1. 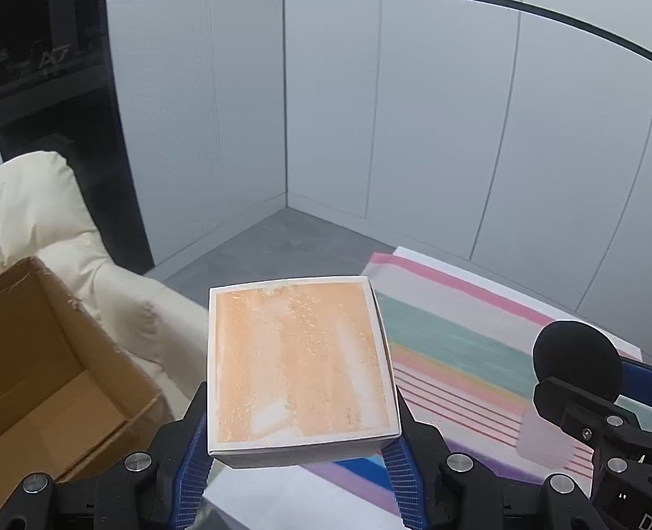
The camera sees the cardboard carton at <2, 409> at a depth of 32.8 cm.
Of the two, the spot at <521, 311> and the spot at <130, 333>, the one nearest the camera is the spot at <130, 333>.
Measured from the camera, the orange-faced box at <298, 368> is 9.2 cm away.
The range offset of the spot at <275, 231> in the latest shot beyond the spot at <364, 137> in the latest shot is 22.5 cm.
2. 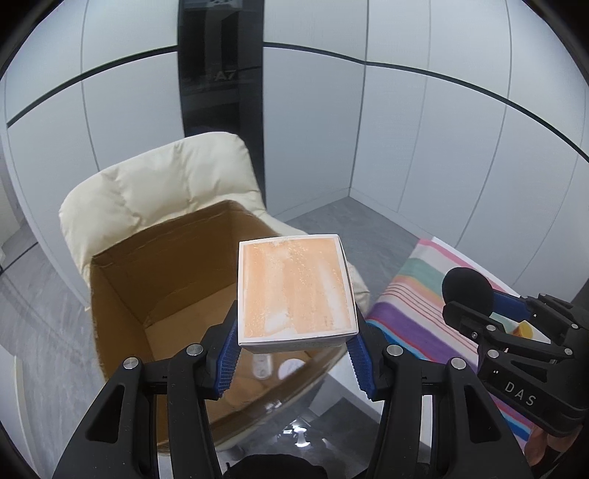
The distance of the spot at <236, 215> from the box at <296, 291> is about 31.7 cm.
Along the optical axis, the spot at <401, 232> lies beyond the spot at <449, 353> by 104.4 cm.
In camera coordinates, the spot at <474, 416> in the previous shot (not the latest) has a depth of 39.5 cm.
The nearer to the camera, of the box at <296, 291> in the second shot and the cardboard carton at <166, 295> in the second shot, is the box.
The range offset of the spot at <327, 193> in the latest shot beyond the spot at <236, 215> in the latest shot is 112.8 cm.
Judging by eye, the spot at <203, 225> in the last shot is 38.0 cm from the camera.
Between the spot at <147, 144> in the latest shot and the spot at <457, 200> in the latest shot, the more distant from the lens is the spot at <457, 200> in the latest shot.
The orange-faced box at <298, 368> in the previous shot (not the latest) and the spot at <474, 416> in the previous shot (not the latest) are 39.2 cm apart.
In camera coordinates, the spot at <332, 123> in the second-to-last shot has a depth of 138.2 cm.
